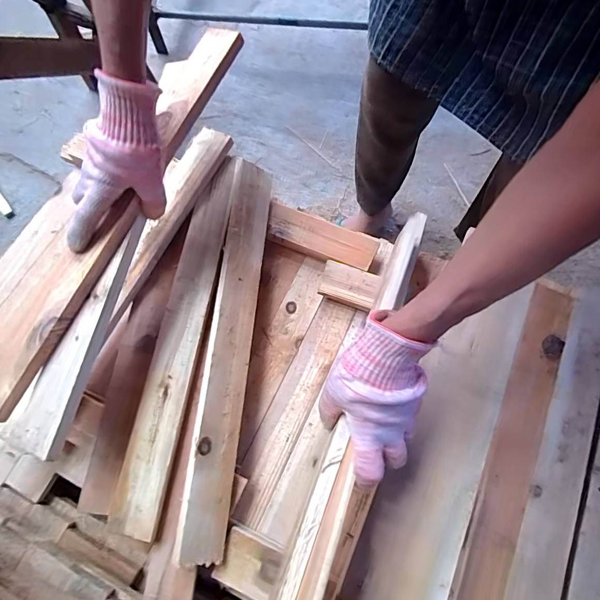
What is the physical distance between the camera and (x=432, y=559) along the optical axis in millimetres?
397

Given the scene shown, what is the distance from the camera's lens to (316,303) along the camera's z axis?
55.5 cm

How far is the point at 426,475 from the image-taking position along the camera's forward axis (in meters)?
0.42

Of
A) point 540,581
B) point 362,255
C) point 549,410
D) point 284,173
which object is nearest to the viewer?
point 540,581

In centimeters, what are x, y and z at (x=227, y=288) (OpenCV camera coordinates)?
(-9.4, -1.4, 48.7)

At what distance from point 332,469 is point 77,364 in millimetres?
273

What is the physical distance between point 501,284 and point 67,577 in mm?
513

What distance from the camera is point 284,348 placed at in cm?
53.1

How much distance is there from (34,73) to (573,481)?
1.09 metres

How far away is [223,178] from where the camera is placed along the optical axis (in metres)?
0.55

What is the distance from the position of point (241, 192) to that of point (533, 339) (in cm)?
43.3

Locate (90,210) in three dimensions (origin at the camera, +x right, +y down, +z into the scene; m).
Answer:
(-0.217, -0.092, 0.388)

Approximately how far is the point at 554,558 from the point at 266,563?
30.7 centimetres

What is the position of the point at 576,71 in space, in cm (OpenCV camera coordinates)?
(29.4, -24.3, 39.9)

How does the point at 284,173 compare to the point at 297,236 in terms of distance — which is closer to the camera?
the point at 297,236

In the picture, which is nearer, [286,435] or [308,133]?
[286,435]

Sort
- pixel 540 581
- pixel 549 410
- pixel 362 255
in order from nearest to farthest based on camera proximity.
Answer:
pixel 540 581 → pixel 549 410 → pixel 362 255

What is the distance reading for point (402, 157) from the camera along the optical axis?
2.339 ft

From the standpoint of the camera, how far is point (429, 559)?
1.301 feet

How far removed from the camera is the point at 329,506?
335 millimetres

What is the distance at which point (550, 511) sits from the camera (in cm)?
40.9

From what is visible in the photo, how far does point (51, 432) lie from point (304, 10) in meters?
1.41

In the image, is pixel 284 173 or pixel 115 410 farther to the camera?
pixel 284 173
